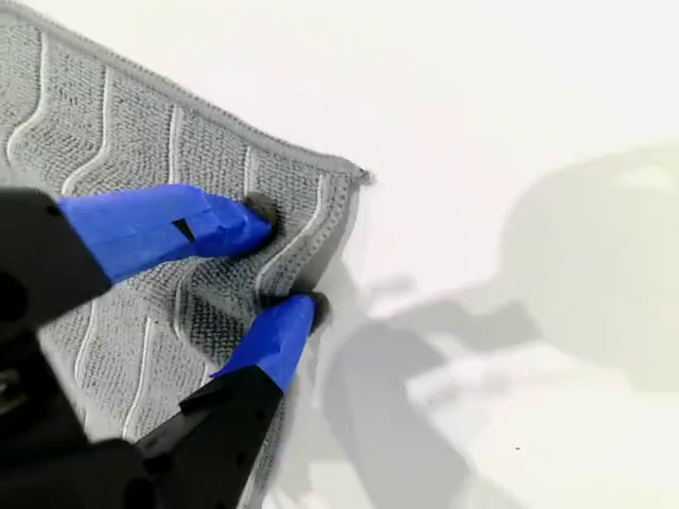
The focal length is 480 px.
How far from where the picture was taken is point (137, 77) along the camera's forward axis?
0.152 metres

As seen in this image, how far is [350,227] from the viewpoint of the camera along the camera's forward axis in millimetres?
136

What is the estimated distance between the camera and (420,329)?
0.451ft

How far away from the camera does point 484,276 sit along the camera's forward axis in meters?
0.125

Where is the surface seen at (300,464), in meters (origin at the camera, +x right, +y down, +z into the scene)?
(-0.016, 0.076, 0.174)

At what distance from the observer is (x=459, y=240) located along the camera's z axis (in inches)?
4.89

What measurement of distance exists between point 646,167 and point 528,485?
0.315 feet

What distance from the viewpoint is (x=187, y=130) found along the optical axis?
0.499ft

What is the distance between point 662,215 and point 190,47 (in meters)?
0.127

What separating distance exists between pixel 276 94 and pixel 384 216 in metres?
0.044

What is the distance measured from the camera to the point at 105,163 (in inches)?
6.48

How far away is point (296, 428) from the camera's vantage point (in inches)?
6.67

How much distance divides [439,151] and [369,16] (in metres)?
0.036

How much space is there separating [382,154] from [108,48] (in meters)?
0.095

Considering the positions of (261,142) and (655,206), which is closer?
(655,206)

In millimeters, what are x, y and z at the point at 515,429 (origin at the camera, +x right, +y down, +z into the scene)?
(49, 50, 138)

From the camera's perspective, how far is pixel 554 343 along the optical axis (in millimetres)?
124

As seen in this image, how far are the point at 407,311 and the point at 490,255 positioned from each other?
0.095 feet

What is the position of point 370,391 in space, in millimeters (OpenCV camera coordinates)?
(9, 44, 152)

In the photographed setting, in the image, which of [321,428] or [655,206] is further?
[321,428]

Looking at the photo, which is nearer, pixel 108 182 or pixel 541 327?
pixel 541 327
